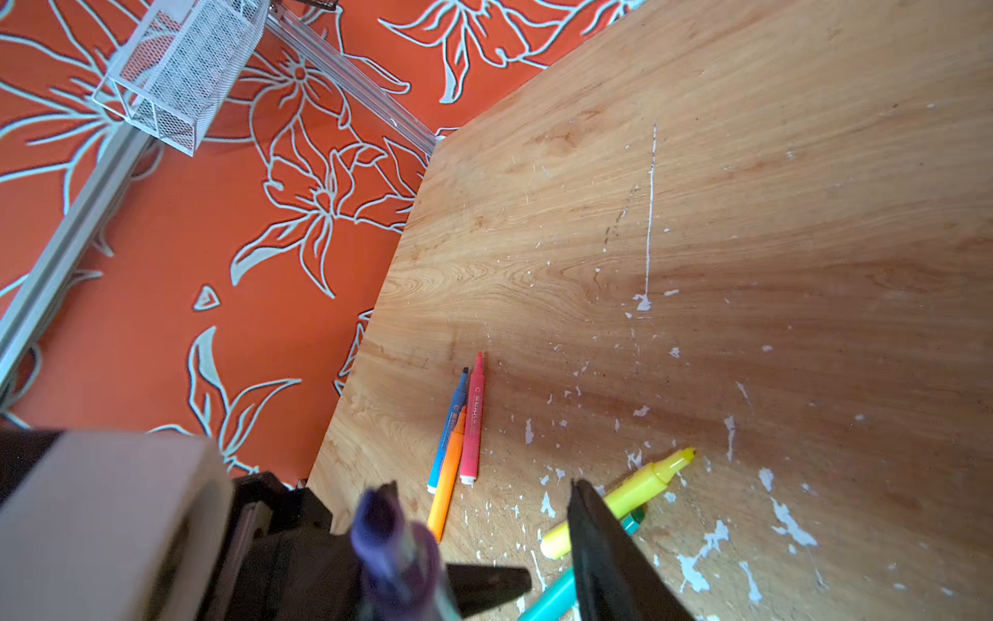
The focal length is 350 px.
- Suppose another picture is butted against this photo's left edge. Is the yellow pen at x=646, y=484 nearer that shared border than the opposite edge?
- No.
- With x increasing rightward in the image, would sorting the list [the blue pen at x=460, y=397, the yellow pen at x=646, y=484] by ascending x leave it unchanged?
- Yes.
